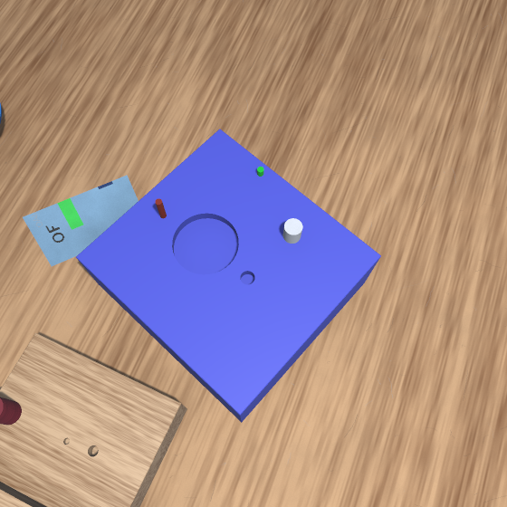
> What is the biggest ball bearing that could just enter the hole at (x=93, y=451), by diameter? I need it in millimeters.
about 8mm
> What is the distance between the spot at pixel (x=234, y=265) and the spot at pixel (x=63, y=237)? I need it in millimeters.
about 164mm
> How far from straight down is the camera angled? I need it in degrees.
about 22°
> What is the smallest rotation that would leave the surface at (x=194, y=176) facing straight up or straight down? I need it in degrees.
about 0°
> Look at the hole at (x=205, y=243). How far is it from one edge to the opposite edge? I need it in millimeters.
about 51mm
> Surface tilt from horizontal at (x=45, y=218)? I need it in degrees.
about 53°
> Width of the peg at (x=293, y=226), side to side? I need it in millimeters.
about 14mm
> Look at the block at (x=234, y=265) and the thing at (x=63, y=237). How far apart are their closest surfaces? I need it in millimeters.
about 9mm
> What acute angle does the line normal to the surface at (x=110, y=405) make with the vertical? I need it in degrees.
about 0°
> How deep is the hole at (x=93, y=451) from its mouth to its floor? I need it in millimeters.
about 11mm
